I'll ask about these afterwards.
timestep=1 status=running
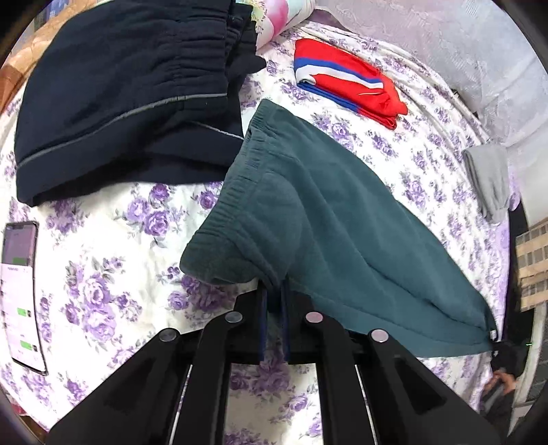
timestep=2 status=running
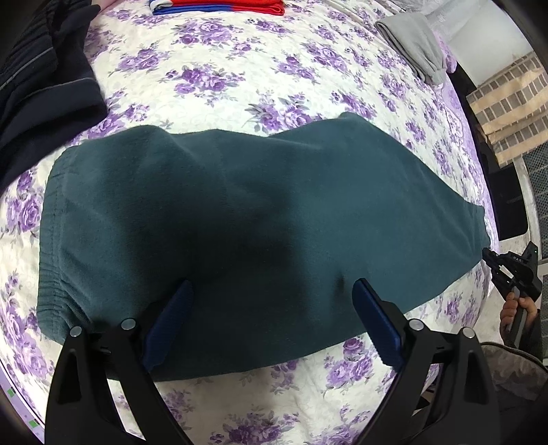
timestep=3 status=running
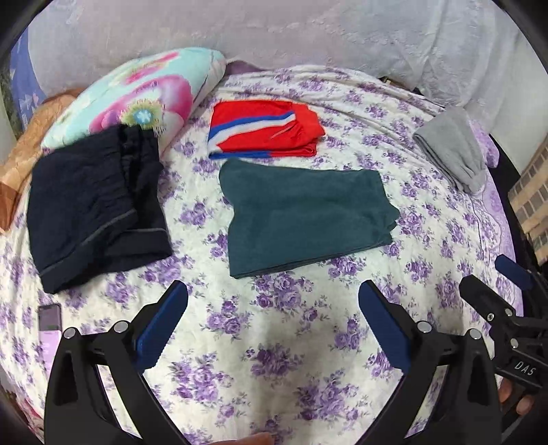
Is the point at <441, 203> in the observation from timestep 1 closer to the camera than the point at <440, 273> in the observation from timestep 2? no
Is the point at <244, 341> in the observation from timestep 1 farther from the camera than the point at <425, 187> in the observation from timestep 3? no
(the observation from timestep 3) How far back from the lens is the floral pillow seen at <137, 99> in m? 0.283m
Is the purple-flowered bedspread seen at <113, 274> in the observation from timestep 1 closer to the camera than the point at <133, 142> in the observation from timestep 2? no
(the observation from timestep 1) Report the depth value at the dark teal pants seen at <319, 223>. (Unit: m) 0.168m
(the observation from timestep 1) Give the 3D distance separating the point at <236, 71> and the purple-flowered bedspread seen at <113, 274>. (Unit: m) 0.201m
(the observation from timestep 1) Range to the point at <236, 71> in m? 0.156m
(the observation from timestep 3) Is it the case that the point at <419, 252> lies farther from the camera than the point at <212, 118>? no
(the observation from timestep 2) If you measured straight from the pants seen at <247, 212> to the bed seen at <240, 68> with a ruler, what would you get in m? 0.147m
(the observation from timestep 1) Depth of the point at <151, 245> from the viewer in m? 0.144m
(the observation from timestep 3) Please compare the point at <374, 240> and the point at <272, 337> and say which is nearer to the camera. the point at <272, 337>
